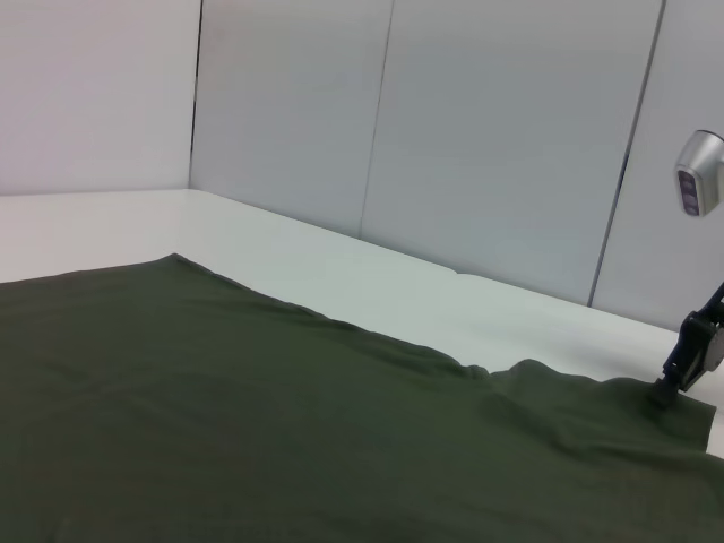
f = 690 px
Going by depth from the camera, is the surface at (40, 520) the nearer one relative to the surface at (309, 341)?
Yep.
Depth estimate for the surface at (612, 303), please. (in centimeters) Just the number.
91.4
What's the extra depth of the surface at (248, 368) beyond the surface at (680, 477) (centimeters)? Just the number.
8.0
Compared to the surface at (546, 191), how much farther from the lens is the surface at (130, 155) (centimeters)? Just the number.
23.5
Measure the surface at (40, 520) to the surface at (130, 155), straight line. (in centimeters) Just the number.
90.4
Let me check the distance from the surface at (248, 368) to the surface at (612, 303). (in centimeters) Just the number.
54.8
What distance is there between the surface at (680, 477) and the surface at (309, 341) (centimeters)? Just the number.
32.5
